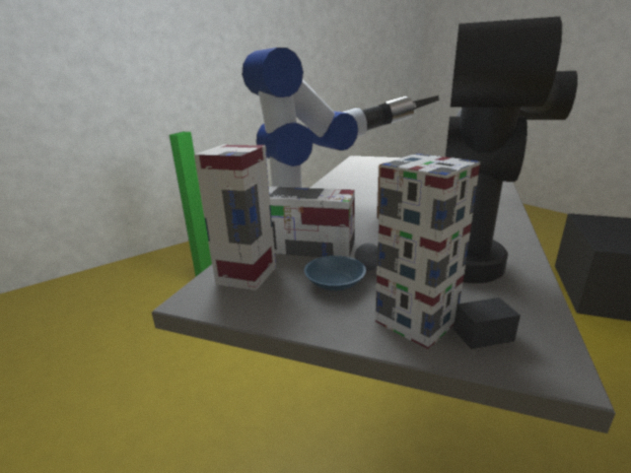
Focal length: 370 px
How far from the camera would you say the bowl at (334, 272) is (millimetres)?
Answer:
569 mm
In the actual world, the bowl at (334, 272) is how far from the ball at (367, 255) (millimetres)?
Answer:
56 mm
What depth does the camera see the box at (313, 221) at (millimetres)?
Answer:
603 mm
